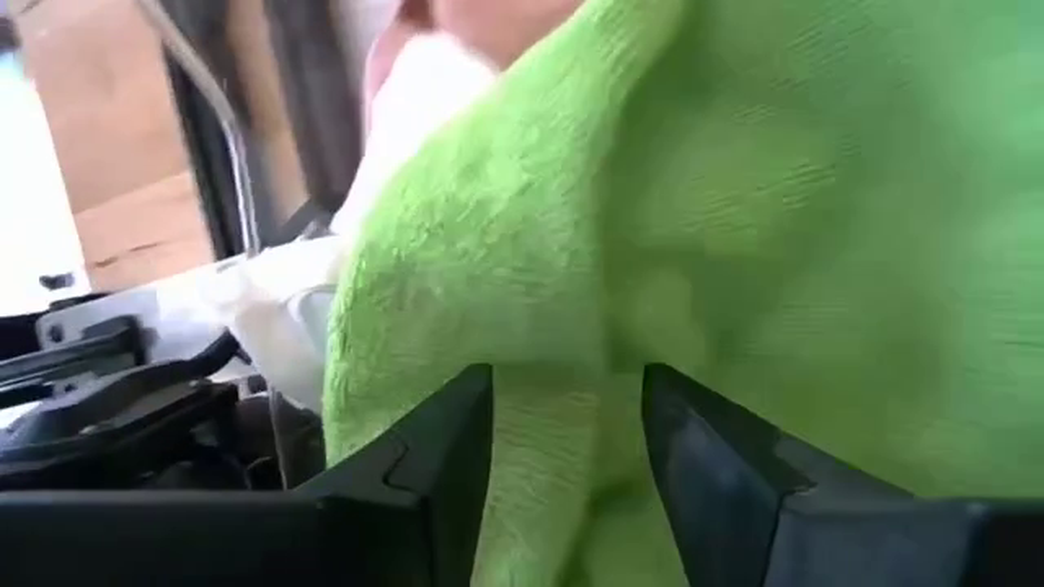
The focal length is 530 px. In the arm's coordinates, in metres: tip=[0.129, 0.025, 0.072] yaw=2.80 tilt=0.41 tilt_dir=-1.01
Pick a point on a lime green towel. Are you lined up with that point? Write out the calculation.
Lime green towel: at (734, 245)
Going straight down, the gripper lands at: (580, 383)
Gap right in the picture ≈ 0.031 m
Gap up in the picture ≈ 0.030 m
Picture right, in the arm's axes = (cos(yaw), sin(yaw)) = (cos(2.80), sin(2.80)) = (-0.942, 0.335)
Picture up, in the arm's axes = (-sin(yaw), cos(yaw)) = (-0.335, -0.942)
Move = gap right × picture right + gap up × picture up = 0.031 × (-0.942, 0.335) + 0.030 × (-0.335, -0.942) = (-0.039, -0.018) m
New position = tip + move = (0.129, 0.025) + (-0.039, -0.018) = (0.090, 0.007) m
Length of the move = √((-0.039)² + (-0.018)²) = 0.043 m
Lined up (within 0.02 m)? 0.043 ≥ 0.02, so no
